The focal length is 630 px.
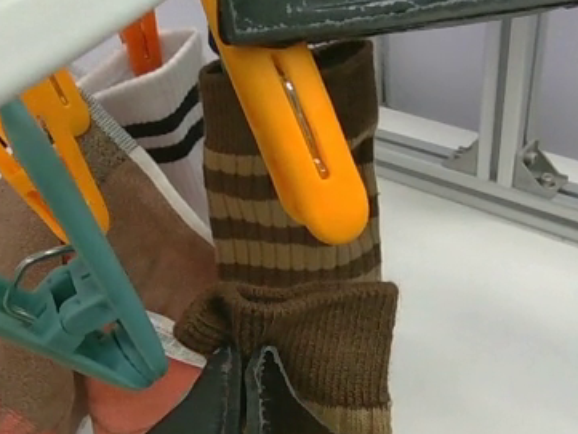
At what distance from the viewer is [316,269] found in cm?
15.3

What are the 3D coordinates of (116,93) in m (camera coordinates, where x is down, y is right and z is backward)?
(-0.052, -0.074, -0.268)

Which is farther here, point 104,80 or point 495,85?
point 495,85

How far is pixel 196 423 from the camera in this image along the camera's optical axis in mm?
93

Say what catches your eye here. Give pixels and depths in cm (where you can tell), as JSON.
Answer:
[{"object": "sock", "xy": [327, 354], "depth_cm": 14.7}, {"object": "teal clip", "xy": [26, 300]}, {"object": "orange clip", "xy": [295, 138], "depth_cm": 12.6}]

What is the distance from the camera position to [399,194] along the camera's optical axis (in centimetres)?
73.4

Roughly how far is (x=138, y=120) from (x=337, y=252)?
6.08 inches

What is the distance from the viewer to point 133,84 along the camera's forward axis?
10.55 inches

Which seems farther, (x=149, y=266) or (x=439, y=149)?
(x=439, y=149)

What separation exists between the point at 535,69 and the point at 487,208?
151mm

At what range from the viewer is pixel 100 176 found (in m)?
0.263

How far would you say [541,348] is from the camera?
1.743 ft

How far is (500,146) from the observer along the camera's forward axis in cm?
64.5

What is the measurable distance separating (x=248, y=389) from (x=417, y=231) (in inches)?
23.00

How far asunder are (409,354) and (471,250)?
153 mm

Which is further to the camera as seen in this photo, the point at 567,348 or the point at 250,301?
the point at 567,348

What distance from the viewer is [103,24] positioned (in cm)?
7.3

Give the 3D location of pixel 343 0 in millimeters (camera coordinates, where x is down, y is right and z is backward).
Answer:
(-40, 10, -122)
